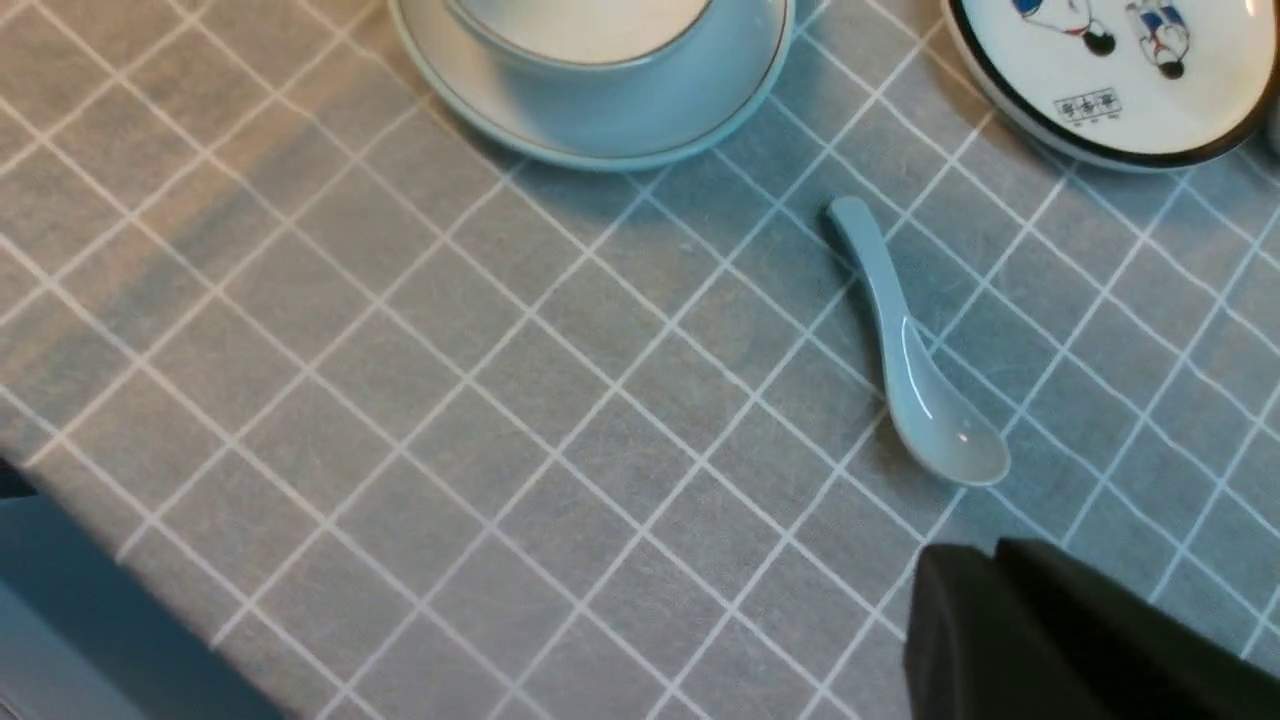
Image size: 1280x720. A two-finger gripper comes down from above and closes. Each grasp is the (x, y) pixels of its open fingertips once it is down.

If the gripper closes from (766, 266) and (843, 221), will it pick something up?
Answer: No

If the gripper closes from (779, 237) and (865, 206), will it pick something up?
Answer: No

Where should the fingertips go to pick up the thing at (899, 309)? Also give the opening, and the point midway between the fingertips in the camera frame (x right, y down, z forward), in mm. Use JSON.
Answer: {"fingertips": [[850, 367], [933, 325]], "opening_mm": 46, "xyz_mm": [106, -14, 410]}

